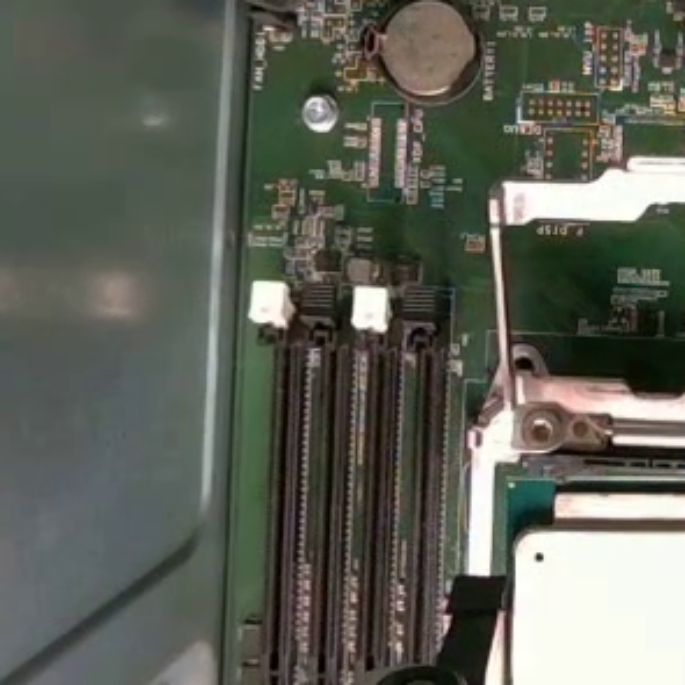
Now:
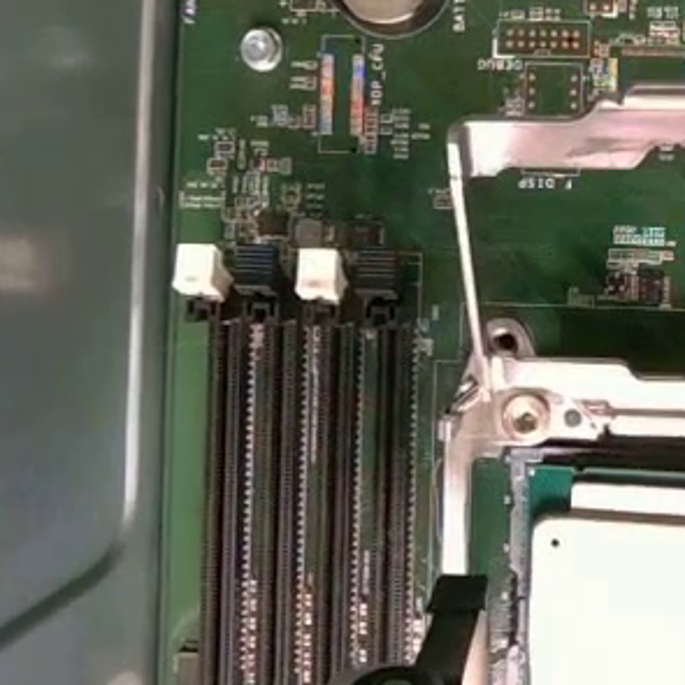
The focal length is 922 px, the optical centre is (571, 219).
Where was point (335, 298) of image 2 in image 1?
[384, 328]
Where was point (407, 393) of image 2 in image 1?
[441, 407]
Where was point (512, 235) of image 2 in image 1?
[531, 275]
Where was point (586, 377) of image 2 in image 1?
[592, 394]
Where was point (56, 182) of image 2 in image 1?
[158, 231]
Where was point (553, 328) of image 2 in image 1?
[565, 353]
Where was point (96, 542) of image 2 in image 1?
[180, 530]
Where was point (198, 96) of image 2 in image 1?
[265, 151]
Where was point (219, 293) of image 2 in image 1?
[285, 322]
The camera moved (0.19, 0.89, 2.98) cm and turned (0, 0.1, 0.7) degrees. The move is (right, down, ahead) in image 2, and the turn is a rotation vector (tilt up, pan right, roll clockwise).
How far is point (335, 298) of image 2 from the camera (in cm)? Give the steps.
Match in image 1: (384, 328)
Lens distortion: small
With the camera's turn undone = (384, 328) rotated by (0, -0.1, -0.7) degrees = (384, 330)
Parallax in x = 384 − 335 = 49 px
Pixels from centre = 384 − 571 = -187 px
Depth = (focal length × move right − pixels from centre × move ahead) / parallax = (922 × 0.19 − (-187) × 2.98) / 49 = (175.18 − (-557.26)) / 49 = 732.44 / 49 = 14.9 cm
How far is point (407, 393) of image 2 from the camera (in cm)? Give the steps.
Match in image 1: (441, 407)
Lens distortion: small
With the camera's turn undone = (441, 407) rotated by (0, -0.1, -0.7) degrees = (442, 409)
Parallax in x = 442 − 407 = 35 px
Pixels from centre = 442 − 571 = -129 px
Depth = (focal length × move right − pixels from centre × move ahead) / parallax = (922 × 0.19 − (-129) × 2.98) / 35 = (175.18 − (-384.42)) / 35 = 559.6 / 35 = 16.0 cm
